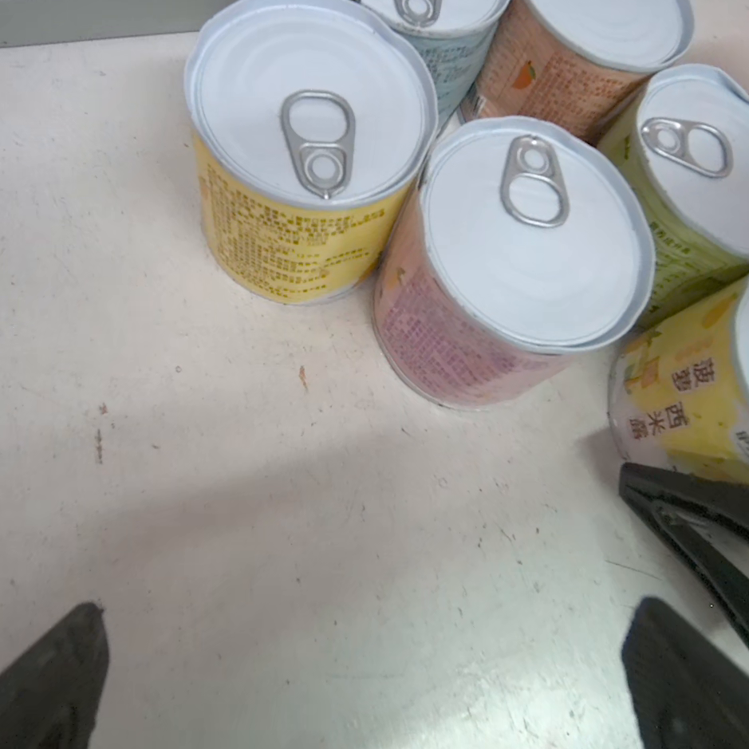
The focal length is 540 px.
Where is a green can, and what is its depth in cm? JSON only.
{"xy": [716, 159], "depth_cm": 18.6}
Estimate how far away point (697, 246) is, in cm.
17.7
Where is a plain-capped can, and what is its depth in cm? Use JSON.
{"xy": [593, 29], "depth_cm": 19.6}
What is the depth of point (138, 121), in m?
0.215
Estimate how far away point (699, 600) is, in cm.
19.4
